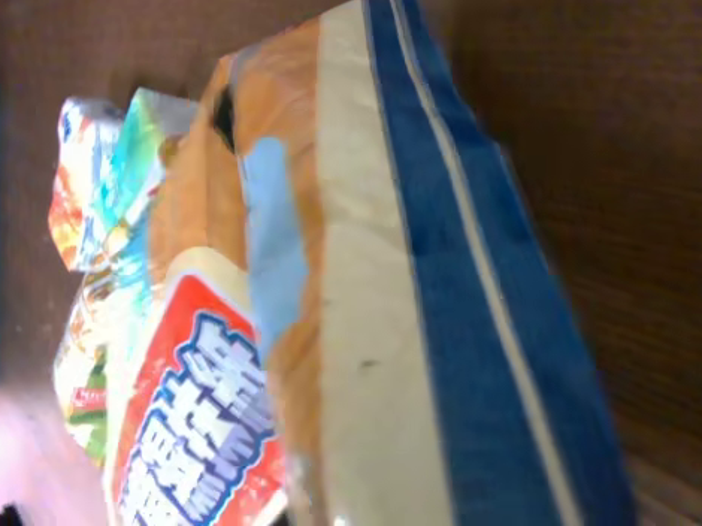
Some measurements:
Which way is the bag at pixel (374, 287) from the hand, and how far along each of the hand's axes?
0.1 in to the left, 1.6 in up and 0.6 in back in the hand's frame.
